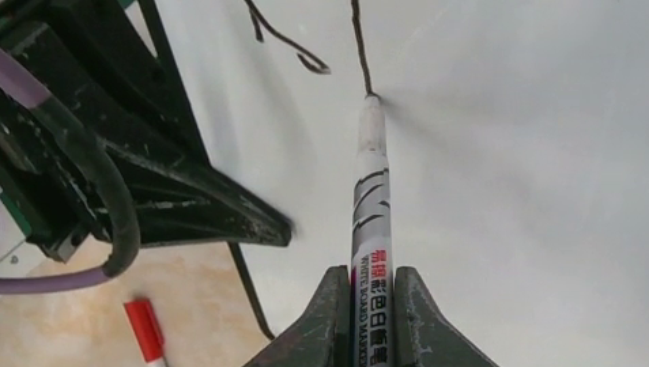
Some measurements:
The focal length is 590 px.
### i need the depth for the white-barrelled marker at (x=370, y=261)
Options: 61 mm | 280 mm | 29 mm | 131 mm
131 mm

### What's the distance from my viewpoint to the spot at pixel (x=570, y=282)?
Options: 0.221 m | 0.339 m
0.221 m

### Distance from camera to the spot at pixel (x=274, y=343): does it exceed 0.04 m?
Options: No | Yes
Yes

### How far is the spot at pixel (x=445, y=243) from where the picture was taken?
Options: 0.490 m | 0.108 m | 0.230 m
0.230 m

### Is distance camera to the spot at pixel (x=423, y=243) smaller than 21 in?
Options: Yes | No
Yes

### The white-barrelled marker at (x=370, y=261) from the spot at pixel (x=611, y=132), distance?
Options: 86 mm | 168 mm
86 mm

